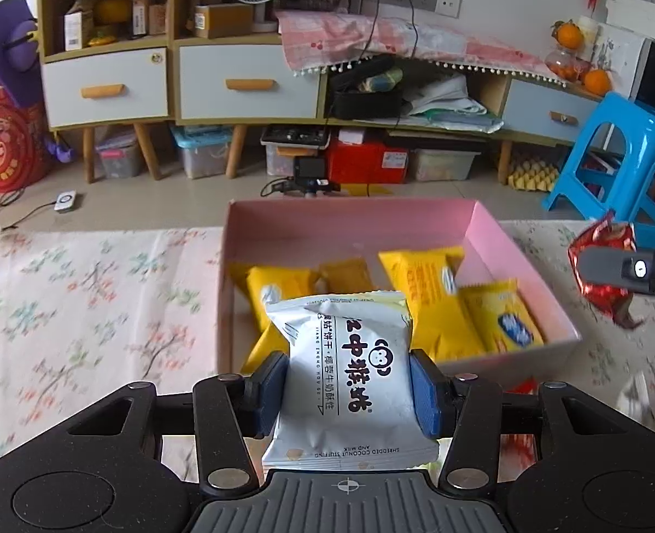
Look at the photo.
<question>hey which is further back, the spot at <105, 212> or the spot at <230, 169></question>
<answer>The spot at <230, 169></answer>
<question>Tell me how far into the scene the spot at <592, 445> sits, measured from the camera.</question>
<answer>6.0 cm</answer>
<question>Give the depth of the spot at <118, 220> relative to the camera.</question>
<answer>95.5 cm</answer>
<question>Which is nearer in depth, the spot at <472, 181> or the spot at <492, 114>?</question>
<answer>The spot at <492, 114></answer>
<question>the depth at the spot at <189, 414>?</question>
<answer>9.0 cm</answer>
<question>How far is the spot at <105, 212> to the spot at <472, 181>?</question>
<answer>112.7 cm</answer>
